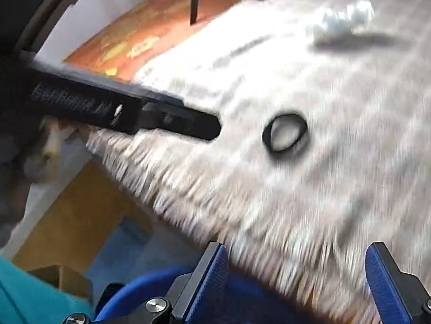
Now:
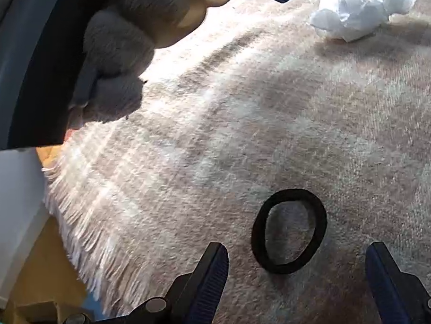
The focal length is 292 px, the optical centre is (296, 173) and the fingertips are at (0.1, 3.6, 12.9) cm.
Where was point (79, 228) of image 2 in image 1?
[129, 149]
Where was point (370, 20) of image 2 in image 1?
[342, 31]
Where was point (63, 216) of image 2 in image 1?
[111, 148]
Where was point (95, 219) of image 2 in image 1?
[144, 142]
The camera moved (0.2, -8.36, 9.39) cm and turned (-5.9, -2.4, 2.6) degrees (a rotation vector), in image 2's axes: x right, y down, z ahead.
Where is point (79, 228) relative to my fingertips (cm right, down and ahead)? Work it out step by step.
Match in image 1: (129, 149)
Lens distortion: too large to triangulate
Estimated depth: about 17.3 cm
Right of the camera: about -16.5 cm
Down from the camera: about 4.2 cm
From the fingertips = (right, down, depth) - fingertips = (-16.5, 4.2, 17.3) - (0.1, 3.6, 12.9) = (-16.6, 0.6, 4.4) cm
Between the fingers? no
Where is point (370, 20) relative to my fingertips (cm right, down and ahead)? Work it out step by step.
Match in image 1: (342, 31)
Lens distortion: too large to triangulate
Estimated depth: about 18.0 cm
Right of the camera: about 5.2 cm
Down from the camera: about -10.7 cm
From the fingertips = (right, down, depth) - fingertips = (5.2, -10.7, 18.0) - (0.1, 3.6, 12.9) = (5.1, -14.3, 5.1) cm
Between the fingers? no
